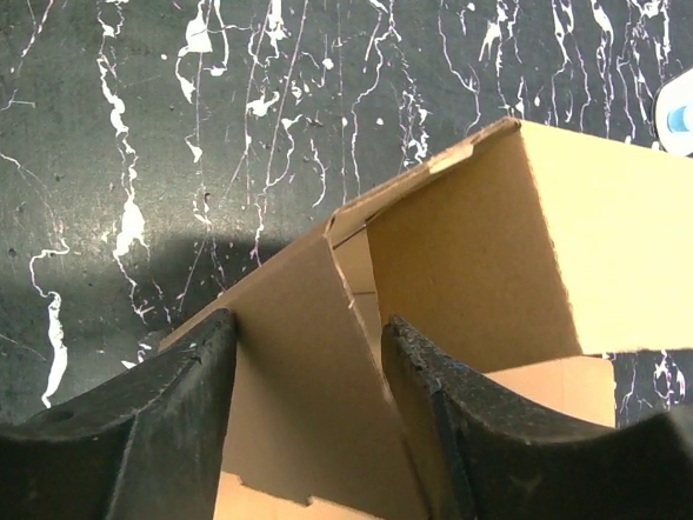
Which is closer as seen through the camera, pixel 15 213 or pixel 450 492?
pixel 450 492

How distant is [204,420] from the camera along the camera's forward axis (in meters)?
0.104

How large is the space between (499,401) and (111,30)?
0.254 meters

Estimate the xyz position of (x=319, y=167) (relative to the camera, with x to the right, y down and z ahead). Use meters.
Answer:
(-0.017, -0.055, 0.305)

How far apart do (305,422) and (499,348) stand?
0.053 m

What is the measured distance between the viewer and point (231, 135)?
0.908ft

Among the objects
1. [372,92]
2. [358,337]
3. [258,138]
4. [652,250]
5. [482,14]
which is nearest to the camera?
[358,337]

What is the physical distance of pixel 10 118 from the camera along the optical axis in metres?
0.221

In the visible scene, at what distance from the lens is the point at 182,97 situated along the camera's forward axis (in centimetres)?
26.3

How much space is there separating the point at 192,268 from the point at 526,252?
0.612ft

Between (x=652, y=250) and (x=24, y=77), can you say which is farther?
(x=24, y=77)

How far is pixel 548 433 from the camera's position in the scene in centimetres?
6.8

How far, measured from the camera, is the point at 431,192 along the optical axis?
15.2 cm

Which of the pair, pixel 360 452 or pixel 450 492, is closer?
pixel 450 492

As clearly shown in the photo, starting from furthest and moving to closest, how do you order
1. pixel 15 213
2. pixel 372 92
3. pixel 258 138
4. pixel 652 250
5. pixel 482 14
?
pixel 482 14 > pixel 372 92 > pixel 258 138 > pixel 15 213 > pixel 652 250

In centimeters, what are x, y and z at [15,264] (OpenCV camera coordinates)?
(-15.1, 0.2, 22.1)

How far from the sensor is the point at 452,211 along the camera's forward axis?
0.477ft

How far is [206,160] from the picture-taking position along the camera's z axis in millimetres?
269

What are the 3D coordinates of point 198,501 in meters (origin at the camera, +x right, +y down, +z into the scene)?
(-0.030, 0.048, 0.099)

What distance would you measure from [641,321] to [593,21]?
1.378 feet

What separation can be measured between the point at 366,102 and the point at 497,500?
0.292m

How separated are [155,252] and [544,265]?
19.6 centimetres

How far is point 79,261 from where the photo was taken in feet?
0.771
